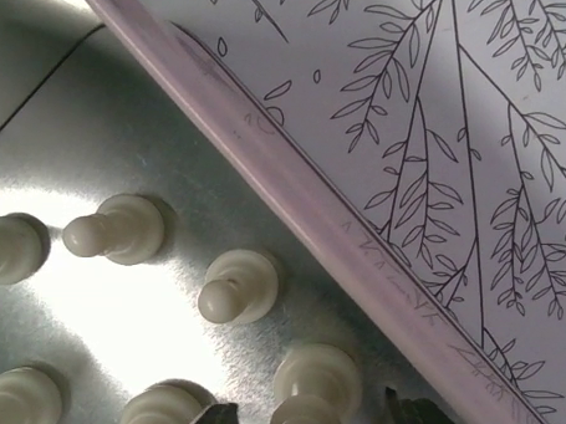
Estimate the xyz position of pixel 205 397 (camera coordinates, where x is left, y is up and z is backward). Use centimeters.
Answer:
(1.8, -4.3, -12.2)

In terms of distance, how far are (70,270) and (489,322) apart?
0.10 m

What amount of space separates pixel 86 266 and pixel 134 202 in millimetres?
20

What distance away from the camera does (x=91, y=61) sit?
0.12 metres

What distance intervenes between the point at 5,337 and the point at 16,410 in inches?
0.76

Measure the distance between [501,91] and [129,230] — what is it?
84mm

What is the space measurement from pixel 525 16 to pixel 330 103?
0.146ft

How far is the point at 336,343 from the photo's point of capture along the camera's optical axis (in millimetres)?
116

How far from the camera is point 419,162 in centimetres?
11.7

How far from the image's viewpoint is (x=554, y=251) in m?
0.11

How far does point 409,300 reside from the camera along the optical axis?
0.378 feet

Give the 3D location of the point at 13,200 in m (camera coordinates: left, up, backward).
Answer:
(0.062, 0.002, -0.127)

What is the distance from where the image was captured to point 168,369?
12.3 centimetres

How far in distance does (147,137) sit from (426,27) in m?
0.07

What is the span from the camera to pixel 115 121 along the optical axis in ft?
0.40

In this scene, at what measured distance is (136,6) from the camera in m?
0.11

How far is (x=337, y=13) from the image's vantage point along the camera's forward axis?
0.12 meters

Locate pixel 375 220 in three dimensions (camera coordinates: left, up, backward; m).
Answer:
(-0.021, -0.002, -0.119)
